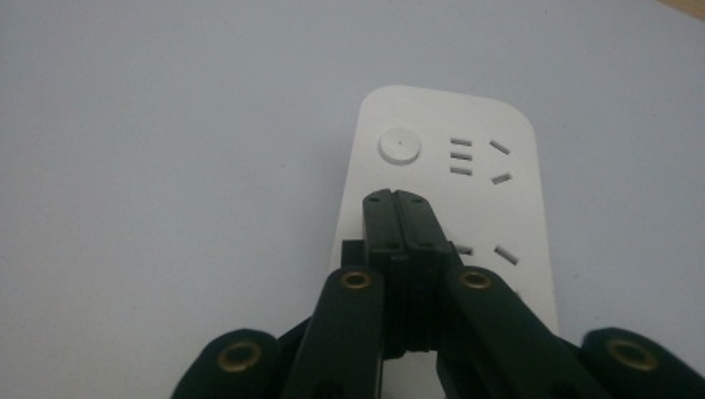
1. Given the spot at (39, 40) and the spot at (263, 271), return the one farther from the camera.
spot at (39, 40)
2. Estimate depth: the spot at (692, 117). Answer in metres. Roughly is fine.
0.19
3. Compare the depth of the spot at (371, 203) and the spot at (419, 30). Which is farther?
spot at (419, 30)
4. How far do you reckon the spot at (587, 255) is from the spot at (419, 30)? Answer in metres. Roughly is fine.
0.15
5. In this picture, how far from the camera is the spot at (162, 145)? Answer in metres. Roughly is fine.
0.16
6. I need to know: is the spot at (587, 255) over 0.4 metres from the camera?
nope
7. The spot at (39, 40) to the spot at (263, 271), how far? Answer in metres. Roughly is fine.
0.18
